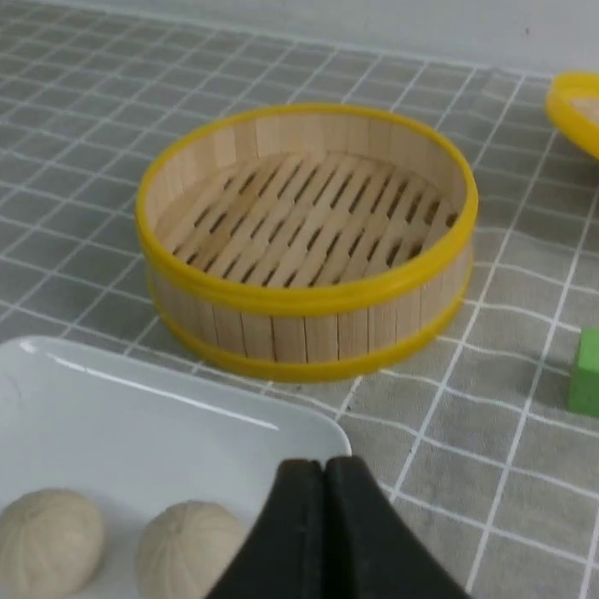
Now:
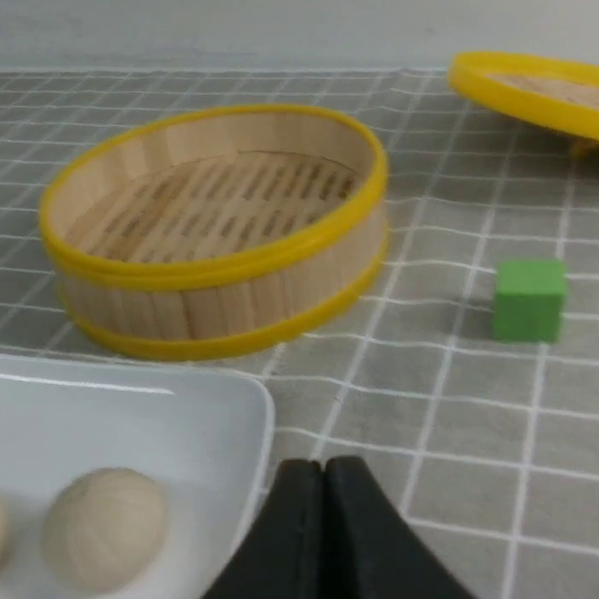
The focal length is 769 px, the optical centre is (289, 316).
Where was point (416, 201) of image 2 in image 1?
[501, 234]
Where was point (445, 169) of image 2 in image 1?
[531, 198]
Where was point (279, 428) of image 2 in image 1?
hidden
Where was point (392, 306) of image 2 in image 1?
[469, 352]
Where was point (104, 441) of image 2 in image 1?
[188, 457]
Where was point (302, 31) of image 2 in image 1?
[404, 15]
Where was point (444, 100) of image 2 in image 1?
[541, 116]
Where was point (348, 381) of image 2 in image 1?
[422, 431]
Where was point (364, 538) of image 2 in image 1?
on the gripper
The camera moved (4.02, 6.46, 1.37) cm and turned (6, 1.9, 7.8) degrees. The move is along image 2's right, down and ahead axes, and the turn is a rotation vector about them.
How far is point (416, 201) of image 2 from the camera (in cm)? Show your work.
Same point in image 1: (501, 234)
Lens distortion: small
Without the rotation = (501, 234) rotated by (-6, -1.9, -7.8) degrees = (465, 289)
Disparity in y = 289 − 201 = 88 px
Pixels from centre = 289 − 316 = -27 px
Depth = (focal length × move down − pixels from centre × move ahead) ÷ disparity = (769 × 6.46 − (-27) × 1.37) ÷ 88 = (4967.74 − (-36.99)) ÷ 88 = 5004.73 ÷ 88 = 56.9 cm
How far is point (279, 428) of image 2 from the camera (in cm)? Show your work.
Same point in image 1: hidden, so can't triangulate
Depth by eye ≈ 39.6 cm
